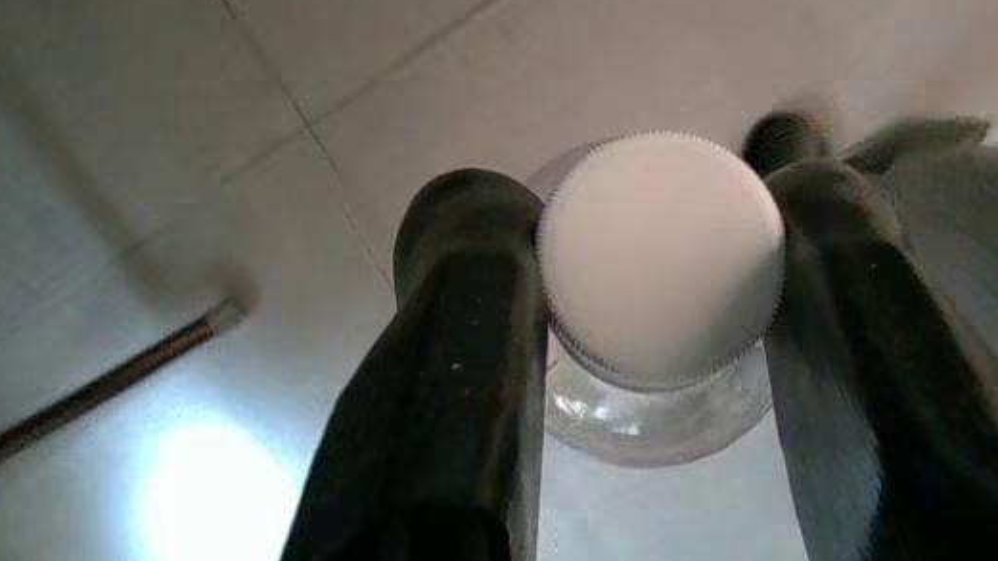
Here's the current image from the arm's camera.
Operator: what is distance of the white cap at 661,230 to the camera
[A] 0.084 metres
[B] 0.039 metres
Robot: A
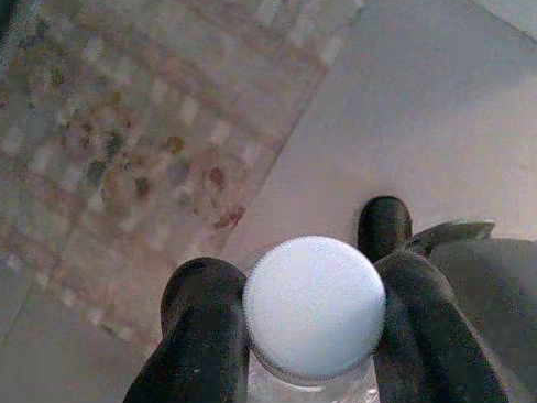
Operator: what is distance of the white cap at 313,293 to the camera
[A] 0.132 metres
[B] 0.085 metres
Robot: B
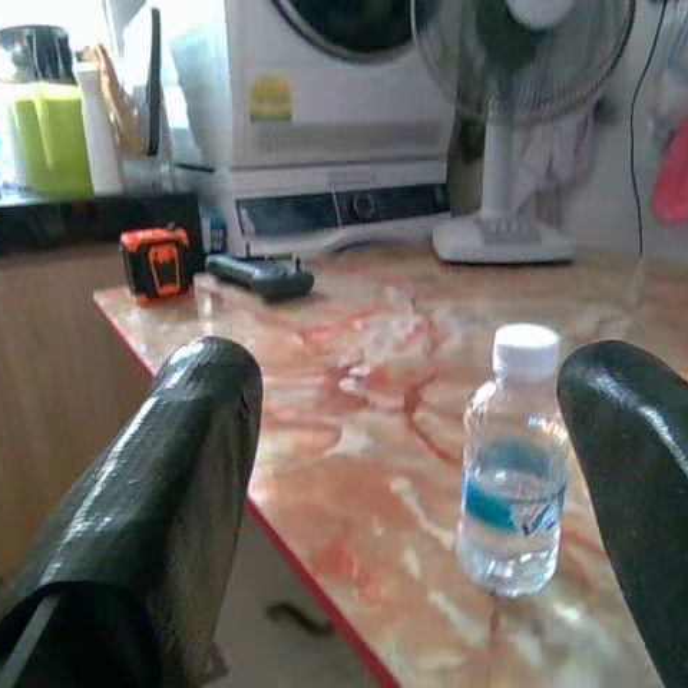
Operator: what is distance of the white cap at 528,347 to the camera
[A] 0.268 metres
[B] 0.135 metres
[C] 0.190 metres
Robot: A
